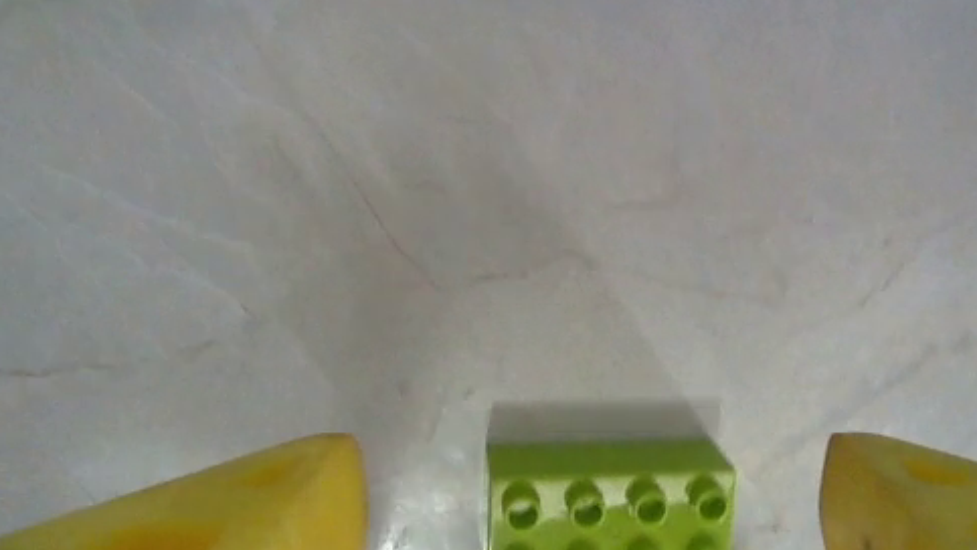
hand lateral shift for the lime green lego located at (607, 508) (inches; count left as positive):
-0.2
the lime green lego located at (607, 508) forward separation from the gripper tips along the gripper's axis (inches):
2.9
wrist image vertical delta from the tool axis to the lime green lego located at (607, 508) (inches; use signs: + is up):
-3.5
